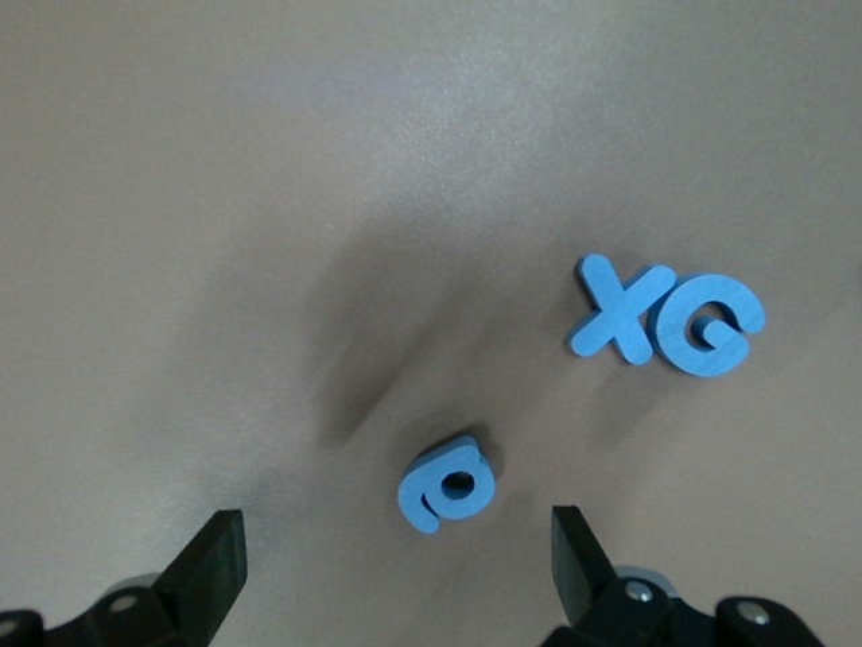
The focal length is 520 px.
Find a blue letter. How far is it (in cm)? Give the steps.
Position in the image: (722, 347)
Edges: (669, 361), (744, 286)
Apparent span = √((744 − 669)² + (361 − 286)²) = 106 px
True span ≈ 3.1 cm
Distance = focal length × true span ÷ apparent span = 520 × 3.1 ÷ 106 = 15.2 cm
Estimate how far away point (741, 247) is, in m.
0.162
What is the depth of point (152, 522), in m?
0.183
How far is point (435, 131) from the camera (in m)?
0.157
